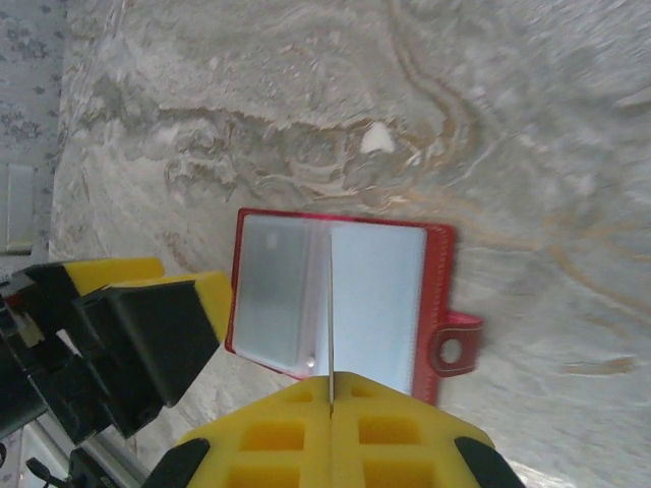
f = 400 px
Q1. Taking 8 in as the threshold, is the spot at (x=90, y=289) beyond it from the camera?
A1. yes

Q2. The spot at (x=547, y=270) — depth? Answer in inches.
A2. Somewhere near 6.5 in.

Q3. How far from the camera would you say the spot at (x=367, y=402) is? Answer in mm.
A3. It's 76 mm away.

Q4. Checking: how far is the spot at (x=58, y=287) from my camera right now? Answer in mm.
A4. Estimated at 250 mm.

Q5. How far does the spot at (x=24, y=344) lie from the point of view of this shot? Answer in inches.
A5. Depth: 6.5 in.

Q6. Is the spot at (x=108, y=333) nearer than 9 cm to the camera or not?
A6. no

